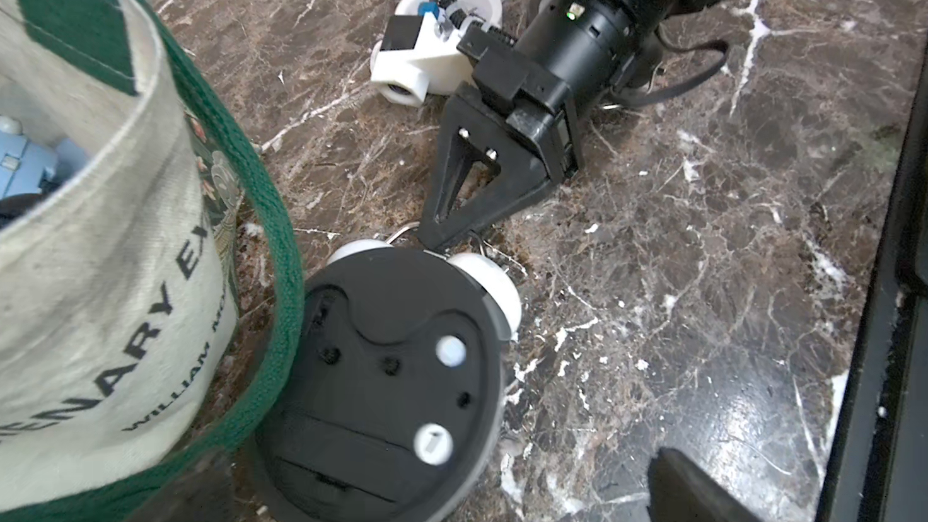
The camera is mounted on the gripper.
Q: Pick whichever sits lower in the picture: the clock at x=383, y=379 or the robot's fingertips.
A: the robot's fingertips
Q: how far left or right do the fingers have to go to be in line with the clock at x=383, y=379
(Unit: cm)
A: left 2.0
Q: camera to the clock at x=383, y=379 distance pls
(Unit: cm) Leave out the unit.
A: 14.5
